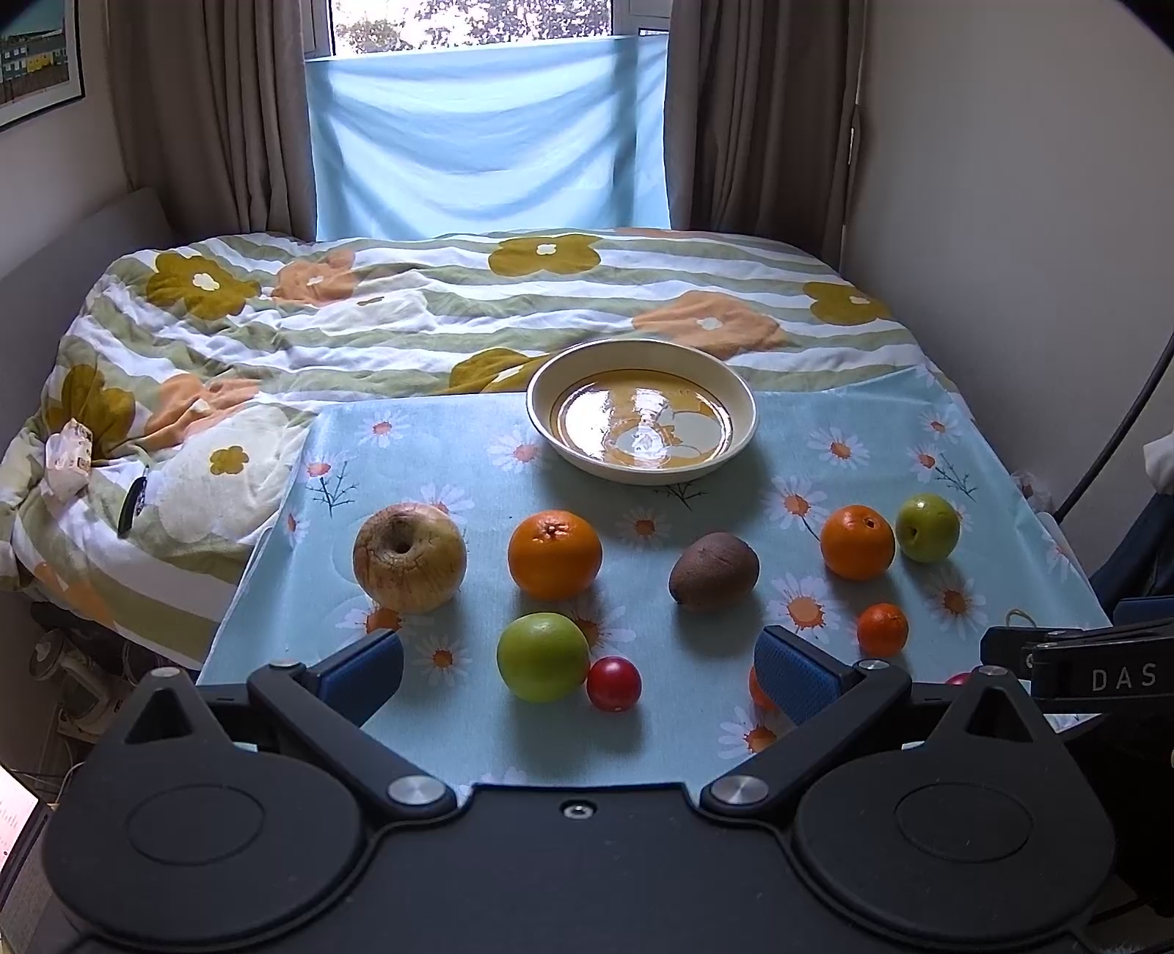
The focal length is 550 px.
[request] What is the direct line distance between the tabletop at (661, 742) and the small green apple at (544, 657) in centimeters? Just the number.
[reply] 8.4
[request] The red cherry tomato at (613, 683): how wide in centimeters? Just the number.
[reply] 3.2
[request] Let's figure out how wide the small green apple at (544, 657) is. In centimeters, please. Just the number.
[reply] 5.1
